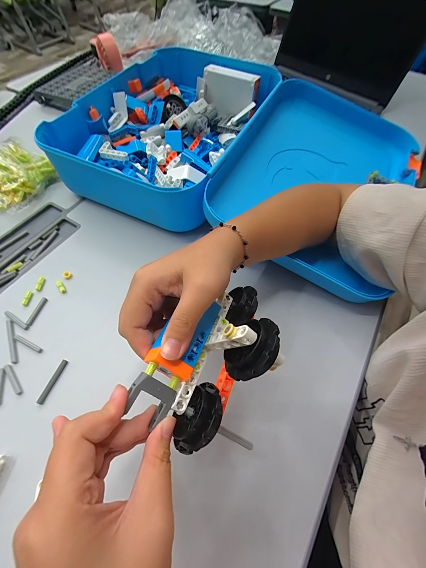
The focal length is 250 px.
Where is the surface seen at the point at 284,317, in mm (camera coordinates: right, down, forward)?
(97, 46, 338)

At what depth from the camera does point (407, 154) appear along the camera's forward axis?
464 millimetres

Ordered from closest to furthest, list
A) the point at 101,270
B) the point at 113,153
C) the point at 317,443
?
the point at 317,443
the point at 101,270
the point at 113,153

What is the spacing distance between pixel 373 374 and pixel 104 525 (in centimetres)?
27.8

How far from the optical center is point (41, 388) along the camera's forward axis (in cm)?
27.5

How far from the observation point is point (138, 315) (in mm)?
182

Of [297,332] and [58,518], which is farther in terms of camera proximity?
[297,332]

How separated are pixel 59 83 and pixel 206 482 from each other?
2.671 ft

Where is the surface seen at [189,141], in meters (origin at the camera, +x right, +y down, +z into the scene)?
(-0.046, -0.279, 0.498)

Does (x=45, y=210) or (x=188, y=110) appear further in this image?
(x=188, y=110)

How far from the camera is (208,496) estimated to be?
232 mm

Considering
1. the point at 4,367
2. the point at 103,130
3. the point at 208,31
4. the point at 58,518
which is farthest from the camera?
the point at 208,31

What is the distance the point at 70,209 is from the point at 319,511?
20.22 inches

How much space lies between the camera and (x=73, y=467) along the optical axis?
0.12 metres

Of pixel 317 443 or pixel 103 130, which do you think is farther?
pixel 103 130

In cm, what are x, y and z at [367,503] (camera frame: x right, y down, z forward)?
(14.6, 20.8, 22.9)

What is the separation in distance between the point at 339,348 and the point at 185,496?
0.23 metres

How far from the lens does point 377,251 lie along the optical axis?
0.880 feet

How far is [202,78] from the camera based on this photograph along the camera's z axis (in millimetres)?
510

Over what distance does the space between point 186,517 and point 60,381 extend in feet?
0.63

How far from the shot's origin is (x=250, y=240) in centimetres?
26.2

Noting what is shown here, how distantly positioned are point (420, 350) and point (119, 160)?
466 millimetres

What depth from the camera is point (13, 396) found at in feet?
0.89
